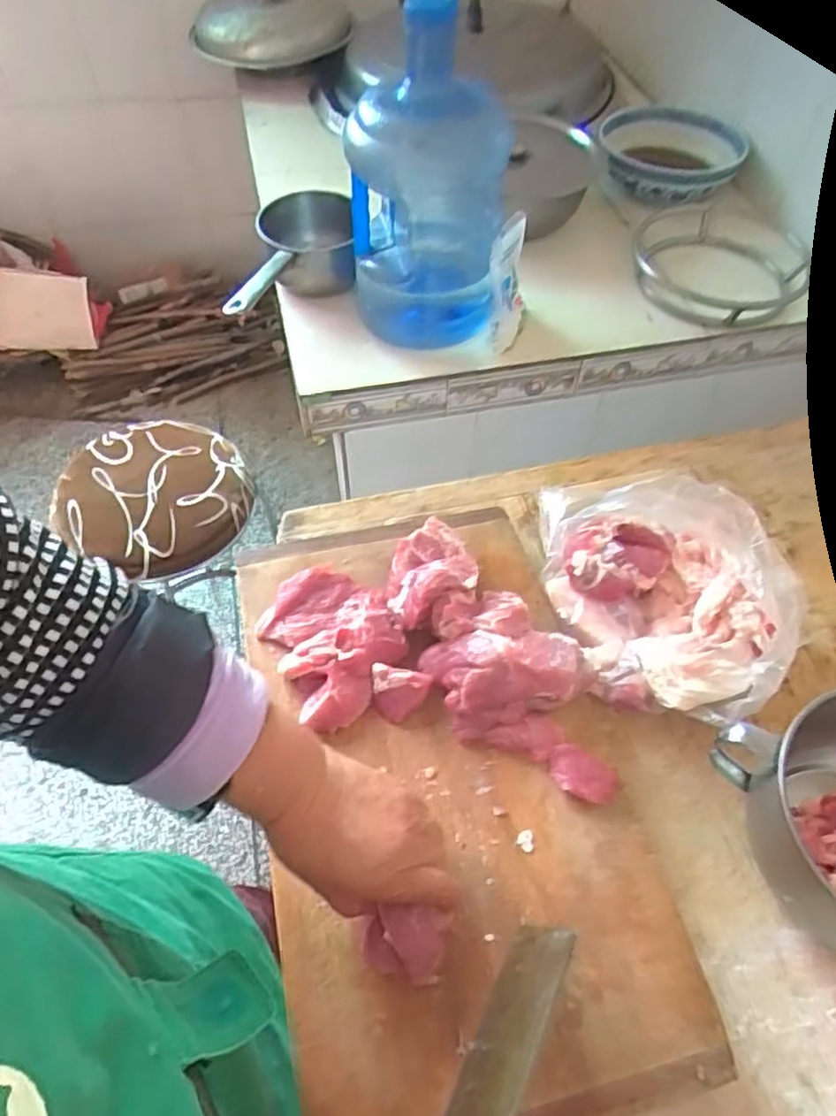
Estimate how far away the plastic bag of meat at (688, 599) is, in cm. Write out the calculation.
Edge pixels: (546, 594), (803, 594)
Physical size ≈ 21.0 cm
Apparent size = 803 - 546 = 257 px
Focal length ≈ 700 px
Depth = focal length * physical size / apparent size = 700 * 21.0 / 257 = 57.2 cm
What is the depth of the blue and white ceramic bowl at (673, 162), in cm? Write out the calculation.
Edge pixels: (597, 142), (750, 143)
Physical size ≈ 26.0 cm
Apparent size = sqrt((750 - 597)^2 + (143 - 142)^2) = 153 px
Depth = focal length * physical size / apparent size = 700 * 26.0 / 153 = 119.0 cm
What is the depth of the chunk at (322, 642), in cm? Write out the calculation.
Edge pixels: (294, 575), (364, 712)
Physical size ≈ 11.7 cm
Apparent size = sqrt((364 - 294)^2 + (712 - 575)^2) = 154 px
Depth = focal length * physical size / apparent size = 700 * 11.7 / 154 = 53.2 cm
